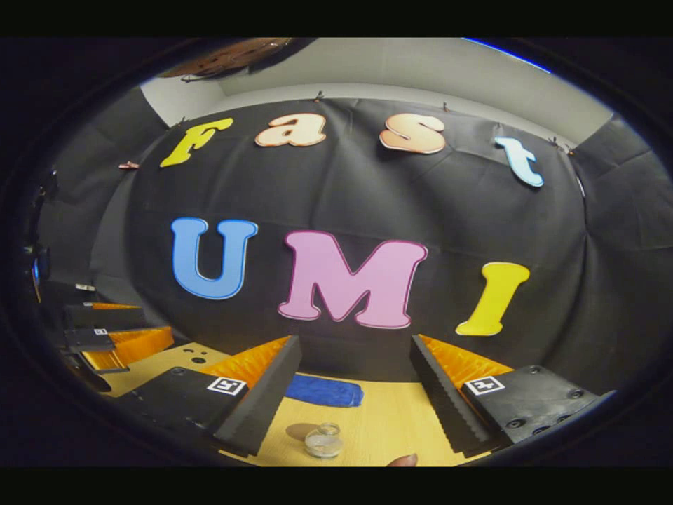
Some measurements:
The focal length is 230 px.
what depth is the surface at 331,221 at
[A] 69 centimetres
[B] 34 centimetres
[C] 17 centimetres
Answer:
[A]
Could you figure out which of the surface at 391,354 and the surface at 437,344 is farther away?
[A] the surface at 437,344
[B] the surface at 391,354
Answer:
[B]
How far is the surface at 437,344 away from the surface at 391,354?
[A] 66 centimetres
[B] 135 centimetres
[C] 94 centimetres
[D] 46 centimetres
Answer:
[A]
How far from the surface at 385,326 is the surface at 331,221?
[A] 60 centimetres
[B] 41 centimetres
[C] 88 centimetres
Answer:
[B]
